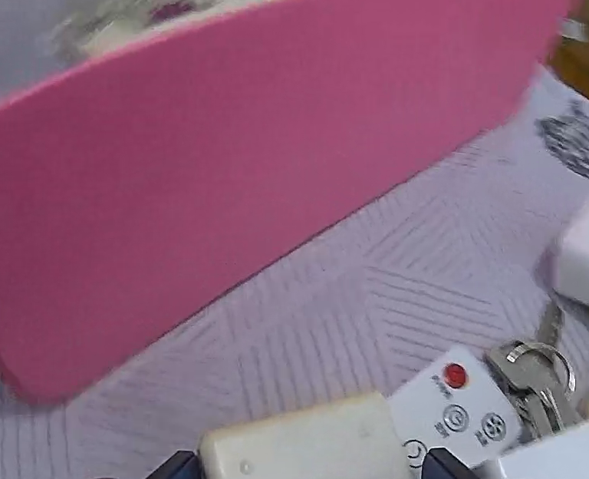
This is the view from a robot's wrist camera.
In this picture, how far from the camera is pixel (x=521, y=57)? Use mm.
246 millimeters
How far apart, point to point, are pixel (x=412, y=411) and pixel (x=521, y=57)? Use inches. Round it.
7 inches
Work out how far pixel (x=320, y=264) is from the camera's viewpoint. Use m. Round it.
0.22 meters
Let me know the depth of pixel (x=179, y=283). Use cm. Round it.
17 centimeters
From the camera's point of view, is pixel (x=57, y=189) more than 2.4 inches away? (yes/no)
yes
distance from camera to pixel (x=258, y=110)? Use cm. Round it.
15 centimeters
